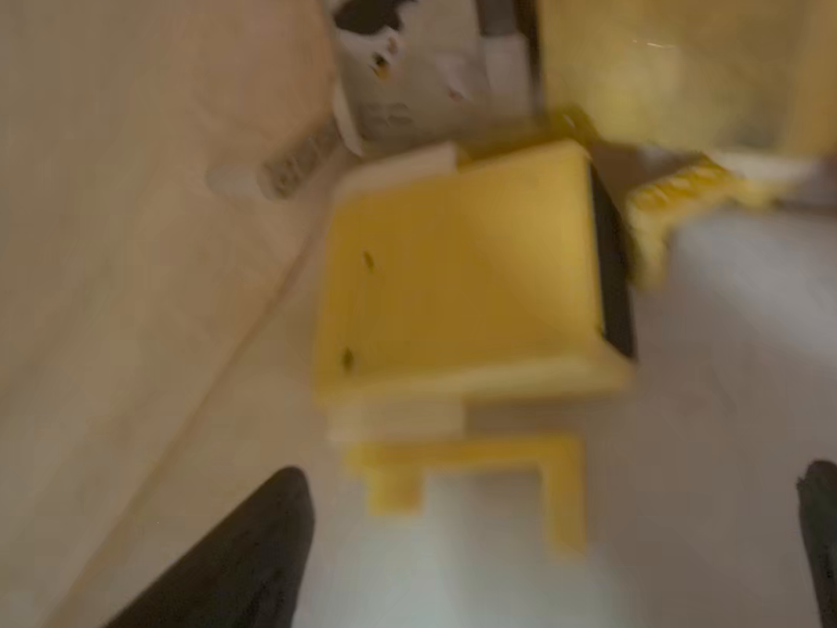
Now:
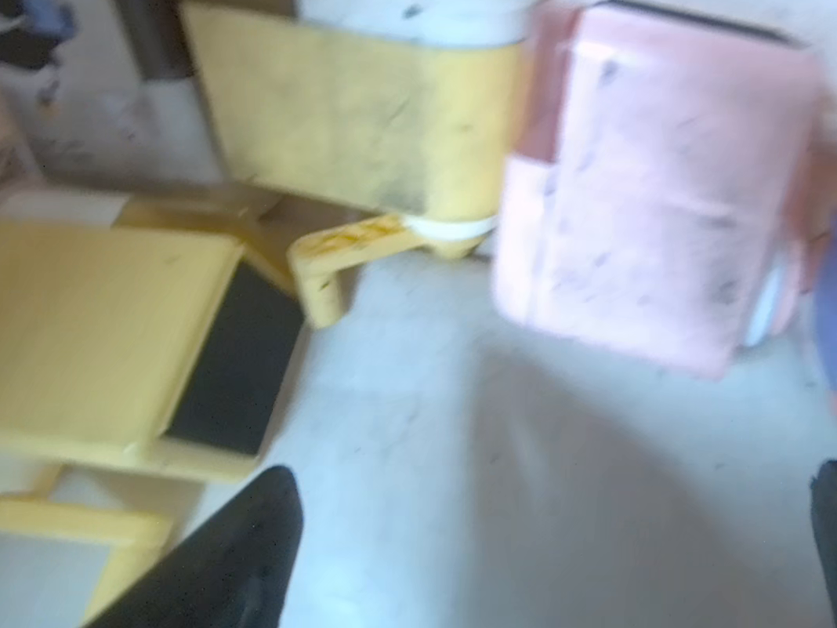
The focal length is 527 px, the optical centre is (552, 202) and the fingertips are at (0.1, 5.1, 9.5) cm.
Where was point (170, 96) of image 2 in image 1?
[501, 52]
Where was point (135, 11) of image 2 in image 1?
out of view
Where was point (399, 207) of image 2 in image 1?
[742, 146]
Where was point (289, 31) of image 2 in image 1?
out of view
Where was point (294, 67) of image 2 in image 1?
out of view
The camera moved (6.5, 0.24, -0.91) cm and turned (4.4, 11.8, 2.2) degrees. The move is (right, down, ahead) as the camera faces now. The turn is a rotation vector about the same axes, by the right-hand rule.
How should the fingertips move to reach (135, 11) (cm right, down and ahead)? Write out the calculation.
Match in image 1: out of view, so can't triangulate
Depth ≈ 12.9 cm
Right of the camera ≈ -10.2 cm
Down from the camera ≈ -4.4 cm
From the fingertips = (right, down, depth) − fingertips = (-10.2, -4.4, 12.9) − (0.1, 5.1, 9.5) = (-10.3, -9.5, 3.4) cm
Would closing now pinch that exact spot? no
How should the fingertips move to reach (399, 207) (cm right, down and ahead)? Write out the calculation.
Match in image 1: (742, 146)
Lens distortion: small
Without the rotation = (742, 146) rotated by (-4.4, -11.8, -2.2) degrees = (624, 184)
Disparity in x = 624 − 399 = 225 px
Pixels from centre = 624 − 552 = 72 px
Depth = (focal length × move right − pixels from centre × move ahead) / disparity = (527 × 6.5 − 72 × (-0.91)) / 225 = (3425.5 − (-65.52)) / 225 = 3491.02 / 225 = 15.5 cm
Right of the camera = (x − centre x) × depth / focal length = (399 − 552) × 15.5 / 527 = -4.5 cm
Down from the camera = (y − centre y) × depth / focal length = (207 − 202) × 15.5 / 527 = 0.1 cm
From the fingertips = (right, down, depth) − fingertips = (-4.5, 0.1, 15.5) − (0.1, 5.1, 9.5) = (-4.6, -5.0, 6.0) cm
Would closing now pinch that exact spot? no
